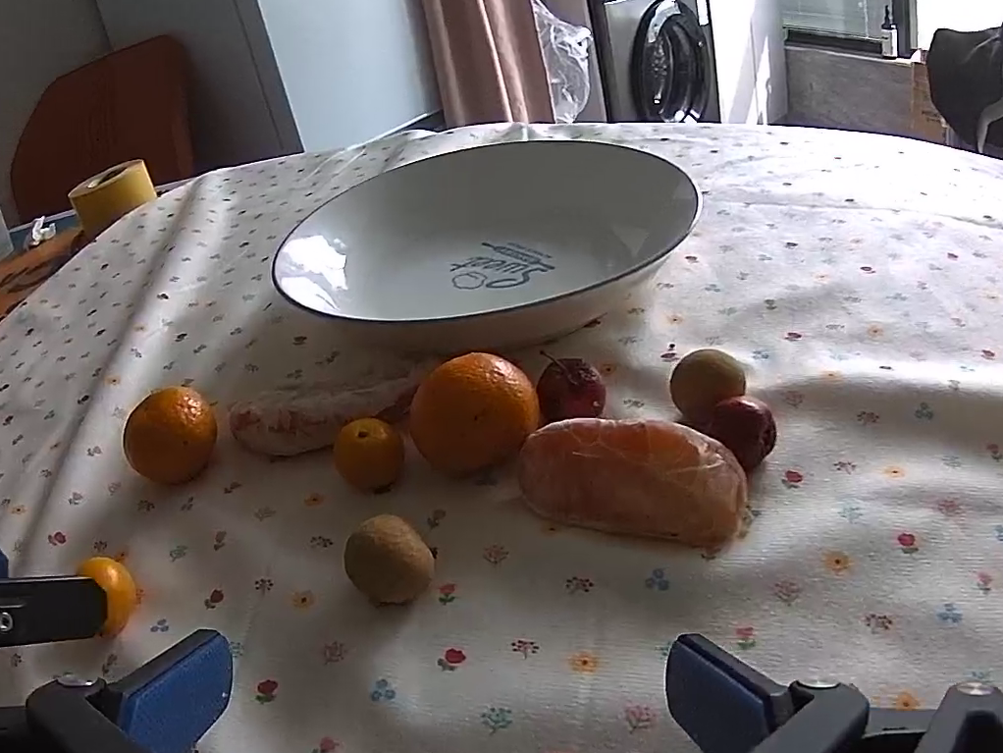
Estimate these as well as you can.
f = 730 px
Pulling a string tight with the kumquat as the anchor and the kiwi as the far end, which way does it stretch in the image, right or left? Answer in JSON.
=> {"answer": "right"}
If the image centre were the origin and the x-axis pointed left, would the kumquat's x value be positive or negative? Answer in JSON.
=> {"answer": "positive"}
